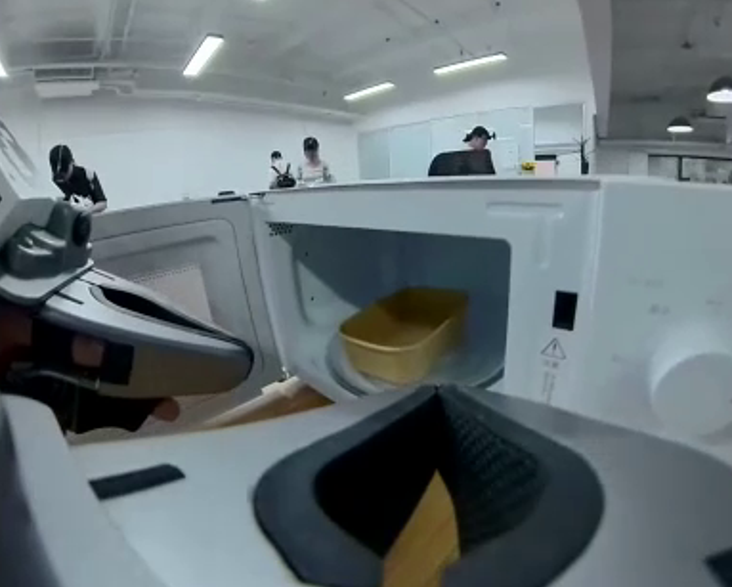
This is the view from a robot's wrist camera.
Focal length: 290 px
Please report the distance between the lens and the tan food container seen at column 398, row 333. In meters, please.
0.38 metres

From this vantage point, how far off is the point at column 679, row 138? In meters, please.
2.94 metres

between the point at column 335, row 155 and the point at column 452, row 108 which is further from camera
the point at column 335, row 155

